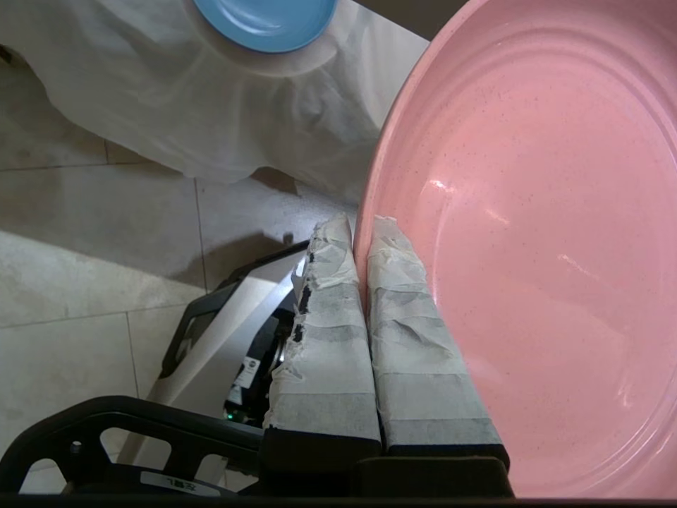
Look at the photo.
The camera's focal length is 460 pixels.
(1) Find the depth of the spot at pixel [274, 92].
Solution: around 617 millimetres
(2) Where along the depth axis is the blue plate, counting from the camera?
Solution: around 575 millimetres
